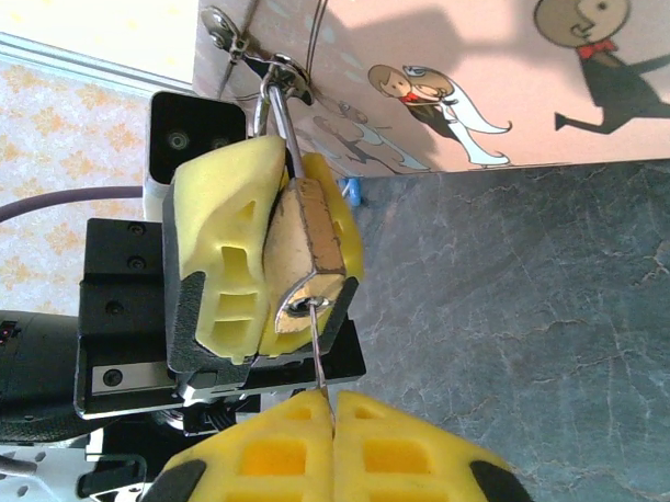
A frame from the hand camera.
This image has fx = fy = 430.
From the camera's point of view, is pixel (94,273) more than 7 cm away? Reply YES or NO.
YES
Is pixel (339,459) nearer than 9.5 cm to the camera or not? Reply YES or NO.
YES
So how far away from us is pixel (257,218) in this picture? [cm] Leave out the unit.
10
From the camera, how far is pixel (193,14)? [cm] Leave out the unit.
68
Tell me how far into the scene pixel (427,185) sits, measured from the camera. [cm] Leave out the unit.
27
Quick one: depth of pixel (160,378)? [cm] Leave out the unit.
15
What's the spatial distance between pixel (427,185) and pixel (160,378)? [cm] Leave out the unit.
19
